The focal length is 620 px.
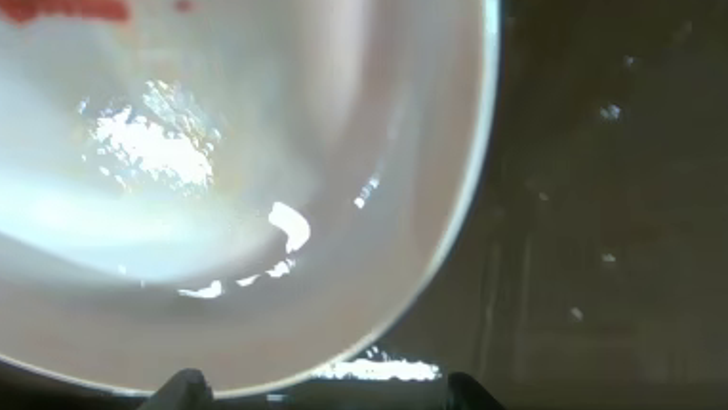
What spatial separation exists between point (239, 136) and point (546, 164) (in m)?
0.053

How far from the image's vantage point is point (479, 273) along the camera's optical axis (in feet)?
0.399

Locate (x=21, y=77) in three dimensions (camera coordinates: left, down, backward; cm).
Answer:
(6.6, -2.4, -11.3)

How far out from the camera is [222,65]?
0.334ft

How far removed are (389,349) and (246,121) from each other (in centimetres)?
6.3

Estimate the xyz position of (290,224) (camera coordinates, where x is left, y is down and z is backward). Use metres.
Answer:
(0.014, 0.004, -0.119)

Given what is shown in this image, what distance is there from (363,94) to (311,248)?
36 mm

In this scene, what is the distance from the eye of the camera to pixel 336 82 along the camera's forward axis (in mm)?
98

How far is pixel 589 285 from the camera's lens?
11.9cm

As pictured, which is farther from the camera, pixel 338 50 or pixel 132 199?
pixel 132 199

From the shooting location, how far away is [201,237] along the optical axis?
0.128m

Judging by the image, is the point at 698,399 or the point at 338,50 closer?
the point at 338,50

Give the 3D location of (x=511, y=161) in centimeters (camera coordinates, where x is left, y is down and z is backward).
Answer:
(-2.4, -0.7, -10.5)

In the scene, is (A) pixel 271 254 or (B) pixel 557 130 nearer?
(B) pixel 557 130

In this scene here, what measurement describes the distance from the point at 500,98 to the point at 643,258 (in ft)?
0.133

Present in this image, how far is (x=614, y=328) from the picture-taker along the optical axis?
12.4 centimetres

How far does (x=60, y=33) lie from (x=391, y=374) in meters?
0.100

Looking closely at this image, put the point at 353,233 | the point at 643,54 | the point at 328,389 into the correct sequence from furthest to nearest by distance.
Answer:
the point at 328,389
the point at 353,233
the point at 643,54

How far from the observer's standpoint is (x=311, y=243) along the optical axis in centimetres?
11.9

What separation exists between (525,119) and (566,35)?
0.015 meters

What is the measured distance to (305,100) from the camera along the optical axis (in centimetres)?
10.2

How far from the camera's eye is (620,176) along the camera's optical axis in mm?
102

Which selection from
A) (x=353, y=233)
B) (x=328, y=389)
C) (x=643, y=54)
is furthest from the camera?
(x=328, y=389)
